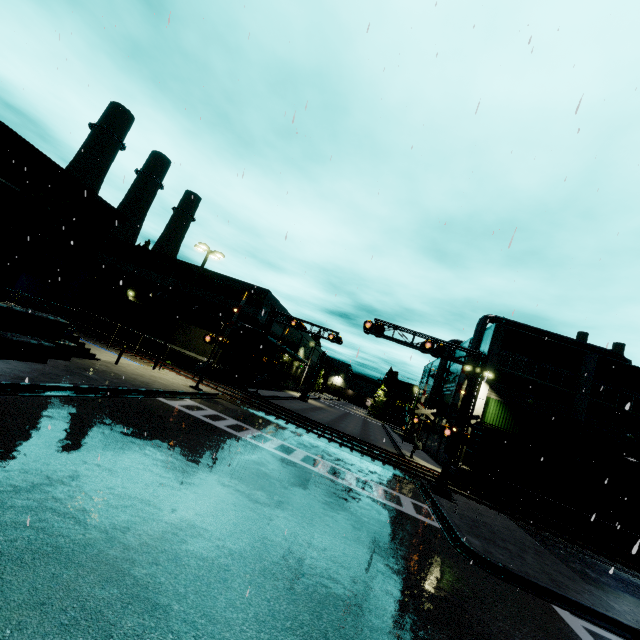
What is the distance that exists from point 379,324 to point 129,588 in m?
18.5

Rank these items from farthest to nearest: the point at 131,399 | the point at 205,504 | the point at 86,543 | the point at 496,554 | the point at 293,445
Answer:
1. the point at 293,445
2. the point at 131,399
3. the point at 496,554
4. the point at 205,504
5. the point at 86,543

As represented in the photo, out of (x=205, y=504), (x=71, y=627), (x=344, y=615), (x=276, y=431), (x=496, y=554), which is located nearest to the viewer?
(x=71, y=627)

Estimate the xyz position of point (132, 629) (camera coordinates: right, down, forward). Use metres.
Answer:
(-2.41, 3.97, 4.11)

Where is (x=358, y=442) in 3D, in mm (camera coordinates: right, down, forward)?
(3192, 10156, 26531)

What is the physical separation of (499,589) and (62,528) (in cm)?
1153

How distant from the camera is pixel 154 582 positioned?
4.96 metres

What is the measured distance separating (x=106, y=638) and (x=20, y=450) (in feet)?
17.3

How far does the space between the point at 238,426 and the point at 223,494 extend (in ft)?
28.7

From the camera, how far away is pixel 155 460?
9.23 m

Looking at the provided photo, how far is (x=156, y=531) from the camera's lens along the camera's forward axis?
6.17 m

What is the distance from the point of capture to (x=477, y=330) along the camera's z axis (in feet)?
106

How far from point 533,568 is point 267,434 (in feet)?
42.1

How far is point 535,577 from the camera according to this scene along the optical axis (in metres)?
11.0

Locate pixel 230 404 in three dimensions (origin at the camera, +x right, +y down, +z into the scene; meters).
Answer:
(-6.43, 6.07, 22.98)

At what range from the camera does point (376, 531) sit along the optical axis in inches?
407

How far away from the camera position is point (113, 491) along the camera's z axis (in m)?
6.93

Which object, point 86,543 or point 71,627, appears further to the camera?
point 86,543

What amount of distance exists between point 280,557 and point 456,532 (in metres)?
9.03

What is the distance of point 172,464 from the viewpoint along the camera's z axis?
941cm

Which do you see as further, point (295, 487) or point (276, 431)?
point (276, 431)

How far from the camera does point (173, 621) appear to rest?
444cm
